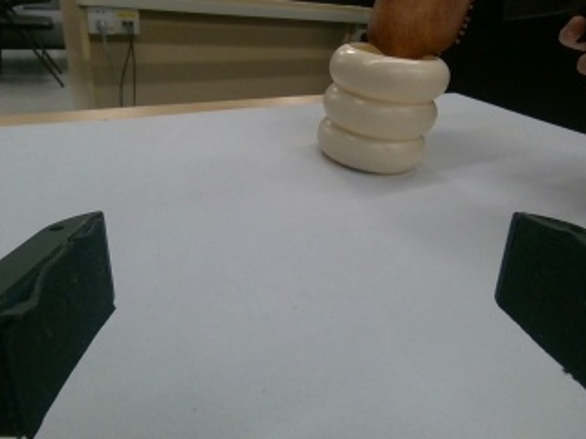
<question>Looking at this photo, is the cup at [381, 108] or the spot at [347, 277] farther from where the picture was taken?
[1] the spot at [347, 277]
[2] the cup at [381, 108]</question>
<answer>2</answer>
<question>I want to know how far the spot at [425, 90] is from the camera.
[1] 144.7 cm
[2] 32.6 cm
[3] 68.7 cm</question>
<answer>2</answer>
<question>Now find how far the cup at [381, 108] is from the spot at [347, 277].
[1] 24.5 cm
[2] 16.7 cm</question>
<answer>2</answer>
